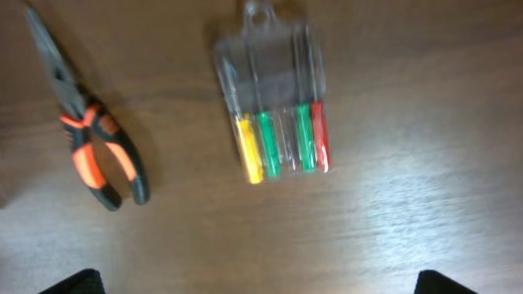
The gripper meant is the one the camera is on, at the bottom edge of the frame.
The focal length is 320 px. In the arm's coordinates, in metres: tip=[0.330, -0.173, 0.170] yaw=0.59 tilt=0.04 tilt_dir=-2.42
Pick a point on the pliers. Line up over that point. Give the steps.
Pliers: at (87, 117)
Going straight down, the gripper lands at: (267, 122)
Offset right in the image: about -0.140 m
Offset up in the image: about 0.003 m
Image right, in the arm's axes = (cos(yaw), sin(yaw)) = (cos(0.59), sin(0.59)) = (0.831, 0.556)
Image up, in the arm's axes = (-sin(yaw), cos(yaw)) = (-0.556, 0.831)
Move = offset right * image right + offset up * image up = -0.140 * (0.831, 0.556) + 0.003 * (-0.556, 0.831) = (-0.118, -0.075) m
New position = tip + move = (0.330, -0.173) + (-0.118, -0.075) = (0.212, -0.248) m
Distance to move = sqrt((-0.118)^2 + (-0.075)^2) = 0.140 m
Lined up to begin with (within 0.02 m)? 0.140 >= 0.02, so no
